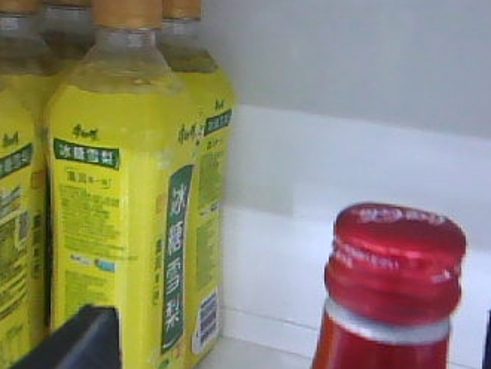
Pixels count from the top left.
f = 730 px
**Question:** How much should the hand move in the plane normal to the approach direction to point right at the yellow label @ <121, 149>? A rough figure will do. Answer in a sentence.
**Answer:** To center the yellow label @ <121, 149> on the tool axis, the gripper moves 7 cm to the left and 3 cm down.

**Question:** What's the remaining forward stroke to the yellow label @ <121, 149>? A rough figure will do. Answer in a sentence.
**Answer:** The gripper's remaining advance to be level with the yellow label @ <121, 149> is 19 cm.

